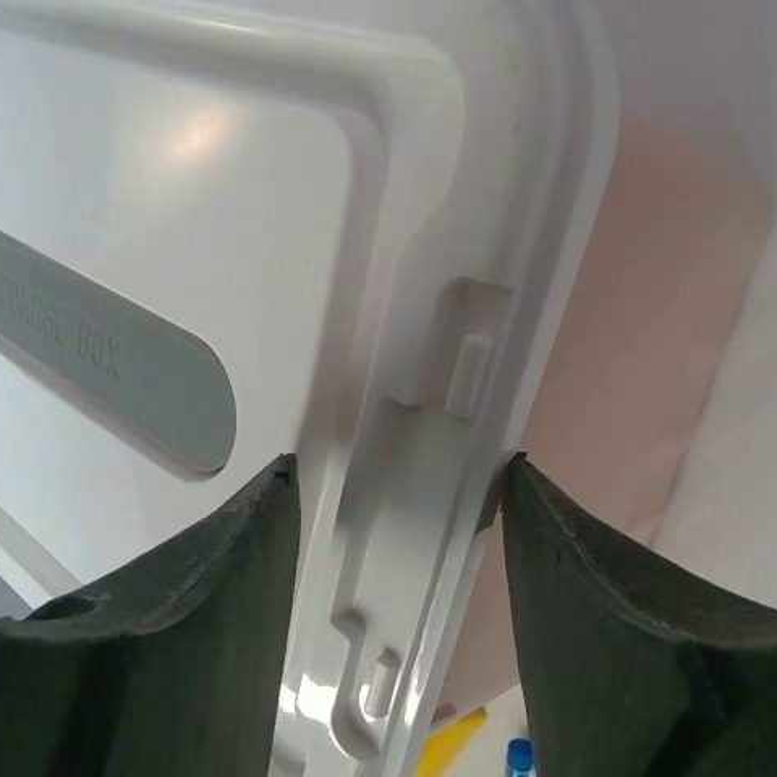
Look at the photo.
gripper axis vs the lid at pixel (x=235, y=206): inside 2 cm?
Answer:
No
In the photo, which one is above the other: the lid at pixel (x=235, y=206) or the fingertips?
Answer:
The lid at pixel (x=235, y=206)
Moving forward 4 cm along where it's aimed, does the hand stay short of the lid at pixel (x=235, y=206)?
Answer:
Yes
